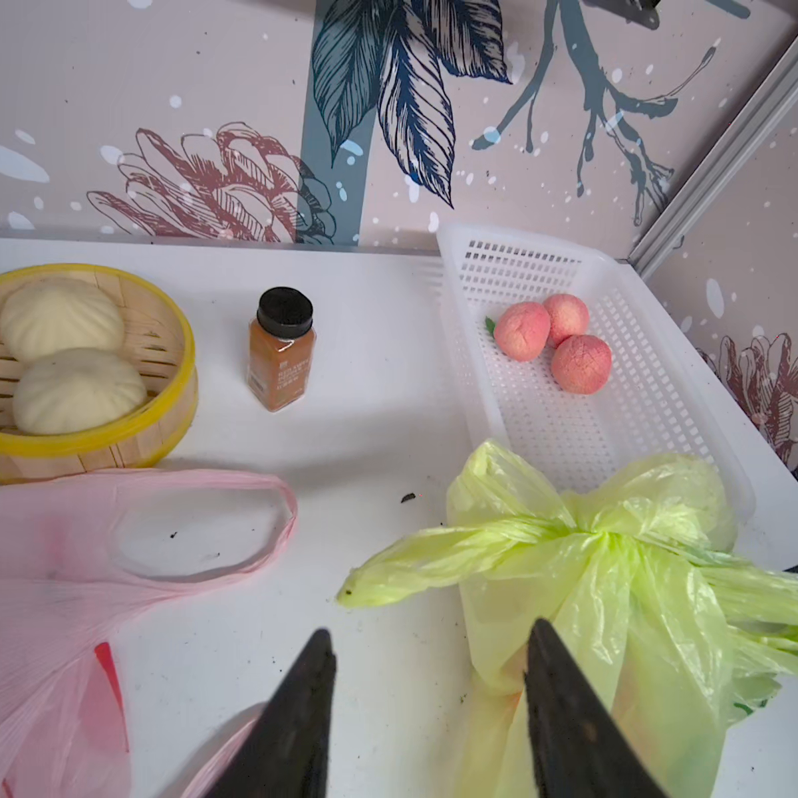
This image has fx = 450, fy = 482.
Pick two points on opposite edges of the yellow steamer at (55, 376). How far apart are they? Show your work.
True size ~ 16.2 cm
Edge pixels: (42, 265), (68, 475)
Size in the image = sqrt((68 - 42)**2 + (475 - 265)**2) = 212 px
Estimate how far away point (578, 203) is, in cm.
75.8
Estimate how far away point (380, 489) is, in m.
0.412
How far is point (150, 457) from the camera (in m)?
0.351
